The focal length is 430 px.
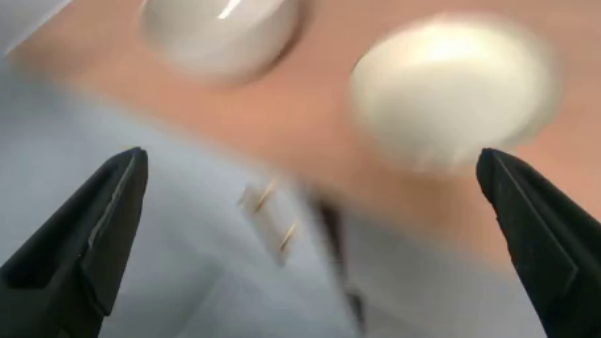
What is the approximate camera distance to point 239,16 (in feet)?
1.400

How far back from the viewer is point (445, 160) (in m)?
0.269

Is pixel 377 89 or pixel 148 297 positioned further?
pixel 148 297

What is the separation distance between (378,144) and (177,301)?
0.878 metres

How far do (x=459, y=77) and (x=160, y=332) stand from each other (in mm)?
940

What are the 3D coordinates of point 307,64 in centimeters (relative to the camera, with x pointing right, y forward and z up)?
(0.5, 34.2, 8.3)

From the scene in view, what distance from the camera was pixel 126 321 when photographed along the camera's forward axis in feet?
2.960

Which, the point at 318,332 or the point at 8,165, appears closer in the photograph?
the point at 8,165

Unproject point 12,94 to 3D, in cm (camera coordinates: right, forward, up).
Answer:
(-37.8, 55.0, 9.8)

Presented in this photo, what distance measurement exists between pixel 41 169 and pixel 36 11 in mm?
224

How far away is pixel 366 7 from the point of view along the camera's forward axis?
0.379m

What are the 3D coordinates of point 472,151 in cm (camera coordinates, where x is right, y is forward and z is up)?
(10.6, 27.2, 1.1)

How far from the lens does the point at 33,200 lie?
0.633 metres

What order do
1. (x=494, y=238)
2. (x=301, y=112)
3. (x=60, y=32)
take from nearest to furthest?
(x=494, y=238), (x=301, y=112), (x=60, y=32)

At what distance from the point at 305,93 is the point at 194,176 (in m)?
0.243

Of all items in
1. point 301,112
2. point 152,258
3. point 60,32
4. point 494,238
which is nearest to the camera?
point 494,238

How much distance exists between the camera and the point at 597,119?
0.264 metres

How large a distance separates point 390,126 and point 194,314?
0.936 meters

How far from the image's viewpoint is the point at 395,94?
31.7 centimetres

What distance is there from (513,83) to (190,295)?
93.6 centimetres

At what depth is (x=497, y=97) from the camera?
29.4 centimetres

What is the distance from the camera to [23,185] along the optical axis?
0.608 metres
